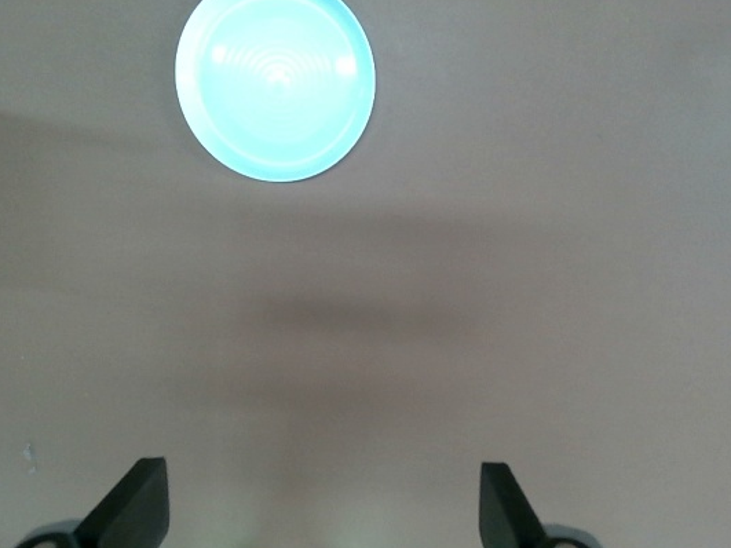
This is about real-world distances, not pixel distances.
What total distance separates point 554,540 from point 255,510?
0.616 m

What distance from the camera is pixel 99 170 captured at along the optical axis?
532 millimetres

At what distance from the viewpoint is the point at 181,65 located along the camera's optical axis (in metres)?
0.501

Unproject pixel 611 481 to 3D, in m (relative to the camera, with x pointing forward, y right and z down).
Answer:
(0.659, 0.309, 0.260)

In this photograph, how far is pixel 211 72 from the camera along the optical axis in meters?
0.509

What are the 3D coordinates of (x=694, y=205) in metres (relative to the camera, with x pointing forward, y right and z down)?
(0.567, 0.352, -0.073)

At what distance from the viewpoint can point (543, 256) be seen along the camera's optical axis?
57.6cm

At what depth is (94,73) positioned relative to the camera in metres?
0.507

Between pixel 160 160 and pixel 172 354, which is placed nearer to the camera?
pixel 160 160

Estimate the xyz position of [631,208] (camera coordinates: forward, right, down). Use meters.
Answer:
(0.565, 0.282, -0.070)

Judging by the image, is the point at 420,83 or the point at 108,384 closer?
the point at 420,83

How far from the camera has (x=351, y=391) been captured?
0.610 metres

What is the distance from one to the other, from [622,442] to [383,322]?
1.105 ft

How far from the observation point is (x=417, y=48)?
0.514 metres

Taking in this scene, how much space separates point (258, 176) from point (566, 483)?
1.713ft

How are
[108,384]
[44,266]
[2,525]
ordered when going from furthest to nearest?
[2,525] > [108,384] > [44,266]

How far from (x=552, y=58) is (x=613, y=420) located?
0.420 meters

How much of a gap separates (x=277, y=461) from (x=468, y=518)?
9.94 inches

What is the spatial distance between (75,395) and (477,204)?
495mm

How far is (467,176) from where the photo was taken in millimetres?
549

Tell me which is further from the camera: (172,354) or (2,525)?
(2,525)

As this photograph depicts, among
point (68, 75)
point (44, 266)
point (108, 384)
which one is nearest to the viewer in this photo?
point (68, 75)

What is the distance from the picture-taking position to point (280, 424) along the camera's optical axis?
61.8 centimetres
